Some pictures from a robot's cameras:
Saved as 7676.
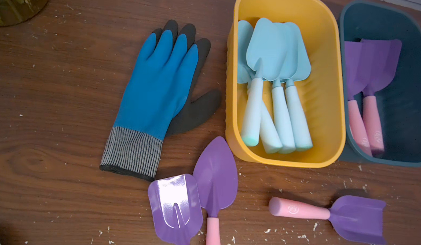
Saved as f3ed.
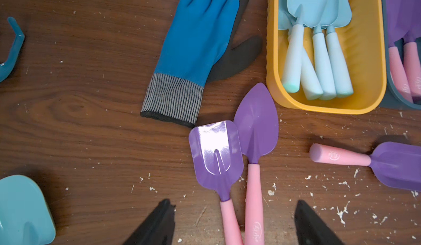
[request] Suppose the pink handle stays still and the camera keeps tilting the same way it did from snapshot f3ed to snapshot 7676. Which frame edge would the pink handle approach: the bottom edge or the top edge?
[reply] The bottom edge.
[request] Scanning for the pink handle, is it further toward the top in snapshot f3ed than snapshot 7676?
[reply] Yes.
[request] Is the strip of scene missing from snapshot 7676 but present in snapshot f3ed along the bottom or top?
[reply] Bottom.
